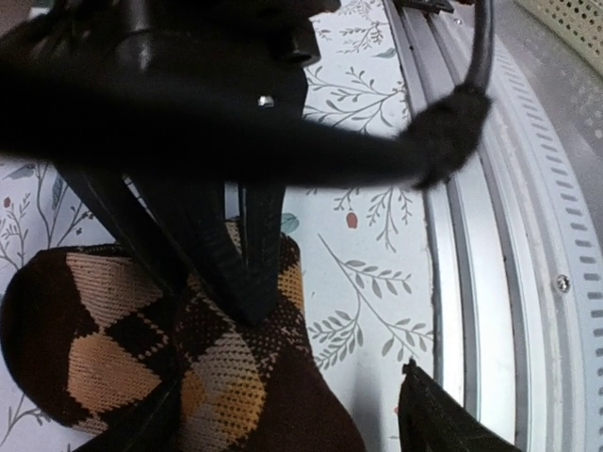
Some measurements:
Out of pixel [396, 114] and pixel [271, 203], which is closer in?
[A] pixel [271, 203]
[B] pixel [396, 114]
A
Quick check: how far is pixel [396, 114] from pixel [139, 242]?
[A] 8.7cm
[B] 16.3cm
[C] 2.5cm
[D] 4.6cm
B
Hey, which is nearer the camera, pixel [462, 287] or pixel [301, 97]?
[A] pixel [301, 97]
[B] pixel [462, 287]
A
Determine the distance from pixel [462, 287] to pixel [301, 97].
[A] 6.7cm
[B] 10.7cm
B
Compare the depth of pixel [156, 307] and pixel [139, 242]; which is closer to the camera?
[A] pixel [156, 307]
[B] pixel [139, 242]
B
